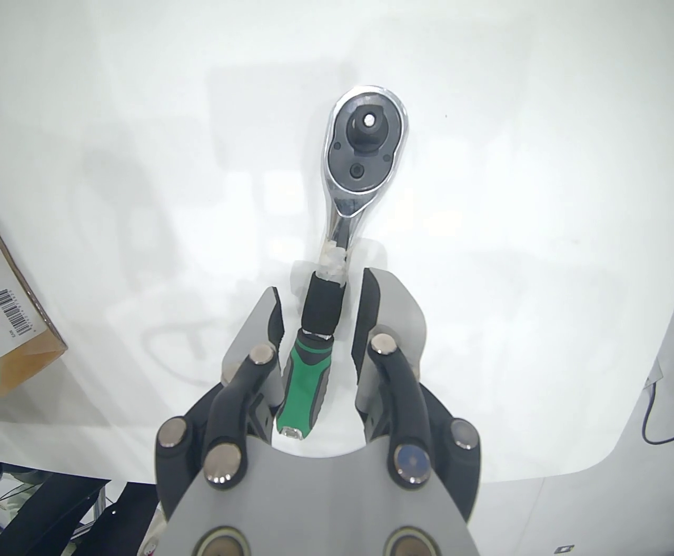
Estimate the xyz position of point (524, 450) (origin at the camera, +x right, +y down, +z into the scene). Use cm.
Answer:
(15.4, 13.5, 19.0)

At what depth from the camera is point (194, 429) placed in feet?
0.228

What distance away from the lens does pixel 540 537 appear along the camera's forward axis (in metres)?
1.275

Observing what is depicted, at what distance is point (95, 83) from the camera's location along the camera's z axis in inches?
4.40

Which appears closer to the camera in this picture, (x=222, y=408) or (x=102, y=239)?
(x=222, y=408)

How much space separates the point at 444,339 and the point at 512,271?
0.055 m

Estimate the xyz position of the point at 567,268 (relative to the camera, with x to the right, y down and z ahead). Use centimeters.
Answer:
(13.0, -0.6, 13.0)

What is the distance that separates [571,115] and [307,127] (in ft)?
0.392

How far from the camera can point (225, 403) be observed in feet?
0.236

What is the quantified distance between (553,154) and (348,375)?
16.8cm

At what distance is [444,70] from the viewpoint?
10.0 centimetres

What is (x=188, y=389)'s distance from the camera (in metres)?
0.197

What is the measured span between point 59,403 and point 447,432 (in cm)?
34.1

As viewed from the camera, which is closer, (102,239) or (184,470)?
(184,470)

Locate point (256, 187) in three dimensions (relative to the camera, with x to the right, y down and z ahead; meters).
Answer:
(-0.037, -0.046, 0.128)

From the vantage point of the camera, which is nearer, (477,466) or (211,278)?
(477,466)

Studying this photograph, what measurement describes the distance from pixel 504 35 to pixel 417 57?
0.120ft

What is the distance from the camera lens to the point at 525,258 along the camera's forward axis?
5.14 inches

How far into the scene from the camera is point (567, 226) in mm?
122

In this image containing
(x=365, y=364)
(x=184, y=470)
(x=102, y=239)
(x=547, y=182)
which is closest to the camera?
(x=184, y=470)

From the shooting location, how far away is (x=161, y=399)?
0.675 feet

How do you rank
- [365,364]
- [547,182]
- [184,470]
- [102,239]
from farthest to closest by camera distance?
[102,239] > [547,182] > [365,364] > [184,470]

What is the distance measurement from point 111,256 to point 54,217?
4.2 cm
